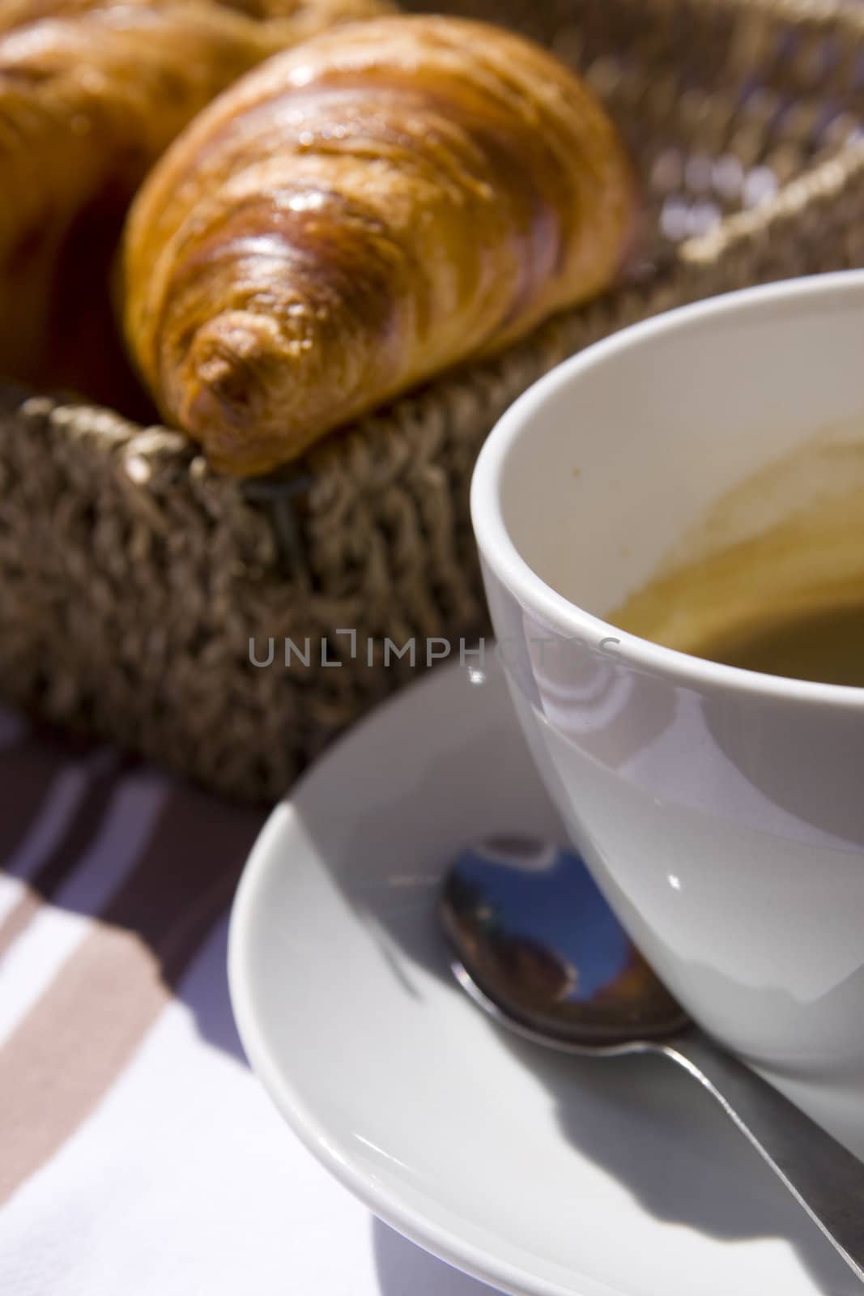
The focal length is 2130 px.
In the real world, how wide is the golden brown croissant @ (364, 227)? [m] 0.070 m
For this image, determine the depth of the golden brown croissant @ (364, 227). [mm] 412 mm
